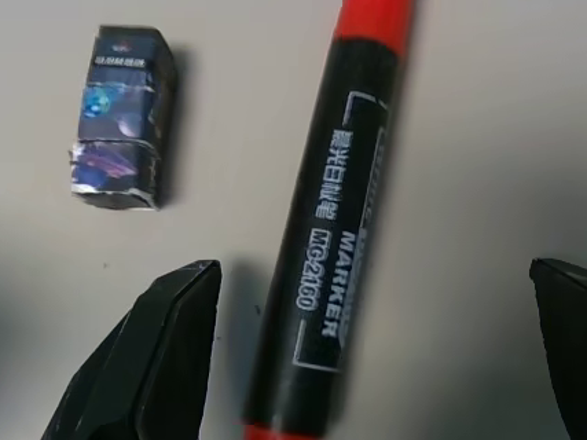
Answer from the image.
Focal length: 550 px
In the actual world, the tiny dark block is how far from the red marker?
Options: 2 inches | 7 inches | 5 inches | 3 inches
2 inches
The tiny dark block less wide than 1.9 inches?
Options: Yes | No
Yes
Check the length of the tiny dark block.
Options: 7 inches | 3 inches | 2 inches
2 inches
